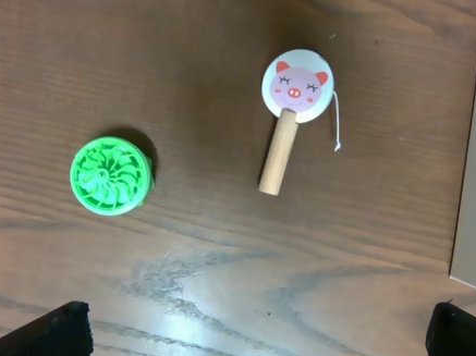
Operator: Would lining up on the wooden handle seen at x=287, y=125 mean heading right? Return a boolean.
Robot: True
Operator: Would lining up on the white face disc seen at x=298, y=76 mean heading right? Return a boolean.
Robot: True
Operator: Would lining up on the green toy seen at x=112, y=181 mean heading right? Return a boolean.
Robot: False
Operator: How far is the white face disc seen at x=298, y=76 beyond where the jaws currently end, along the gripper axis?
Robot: 18.3 centimeters.
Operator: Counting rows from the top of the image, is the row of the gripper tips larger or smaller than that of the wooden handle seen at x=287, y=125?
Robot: Larger.
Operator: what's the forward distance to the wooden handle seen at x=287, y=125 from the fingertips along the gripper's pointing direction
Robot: 16.8 centimeters.
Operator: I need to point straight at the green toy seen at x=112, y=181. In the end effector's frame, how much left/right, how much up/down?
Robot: 9.2 centimeters left, then 2.0 centimeters down.
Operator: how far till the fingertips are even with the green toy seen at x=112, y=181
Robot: 14.1 centimeters.
